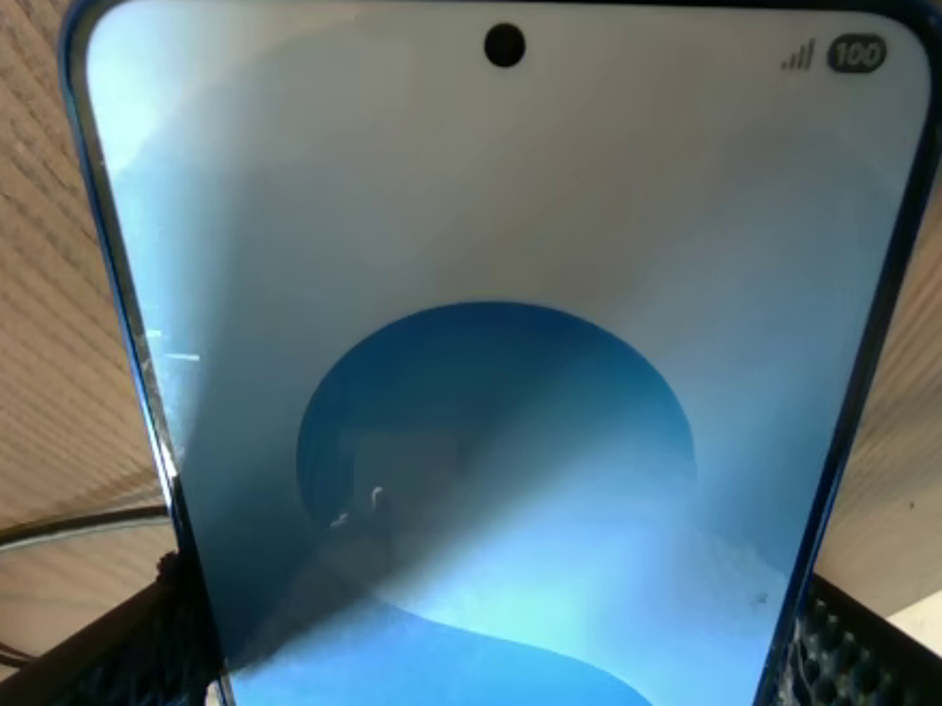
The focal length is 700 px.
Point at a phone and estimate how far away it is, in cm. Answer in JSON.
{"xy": [507, 217], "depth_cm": 6.4}
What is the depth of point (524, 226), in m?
0.064
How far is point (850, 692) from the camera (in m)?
0.080
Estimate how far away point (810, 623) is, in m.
0.088
